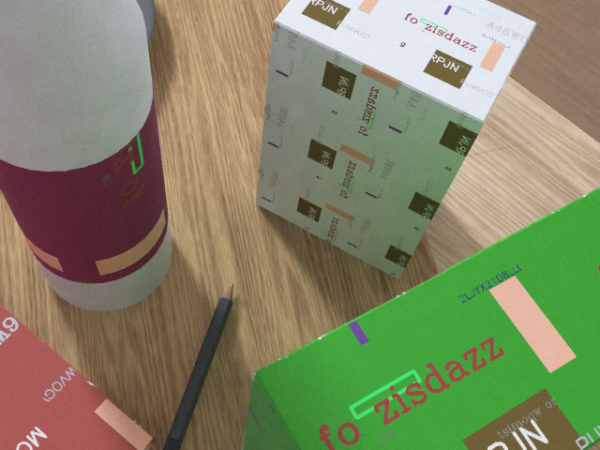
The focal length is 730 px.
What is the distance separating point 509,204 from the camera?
18.77 inches

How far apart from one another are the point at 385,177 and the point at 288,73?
0.072m

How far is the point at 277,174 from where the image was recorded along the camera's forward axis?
0.416 meters

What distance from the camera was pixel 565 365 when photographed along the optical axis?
215mm

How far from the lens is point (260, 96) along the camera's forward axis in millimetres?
497

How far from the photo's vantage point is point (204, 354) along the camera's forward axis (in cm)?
40.0

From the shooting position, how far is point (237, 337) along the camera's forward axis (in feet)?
1.362

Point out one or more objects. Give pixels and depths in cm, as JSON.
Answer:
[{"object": "box", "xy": [378, 114], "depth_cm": 33.0}, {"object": "pencil", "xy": [200, 372], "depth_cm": 39.5}]

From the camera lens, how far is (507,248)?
0.231 metres

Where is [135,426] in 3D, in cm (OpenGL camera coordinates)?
(-8.5, -10.3, -37.3)

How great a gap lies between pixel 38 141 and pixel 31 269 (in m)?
0.178

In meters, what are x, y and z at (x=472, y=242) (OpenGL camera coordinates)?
(0.109, -0.011, -0.461)

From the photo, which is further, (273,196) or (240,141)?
(240,141)

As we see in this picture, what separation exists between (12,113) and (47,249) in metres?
0.115

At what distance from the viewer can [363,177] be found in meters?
0.375

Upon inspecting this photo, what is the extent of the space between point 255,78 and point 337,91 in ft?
0.601
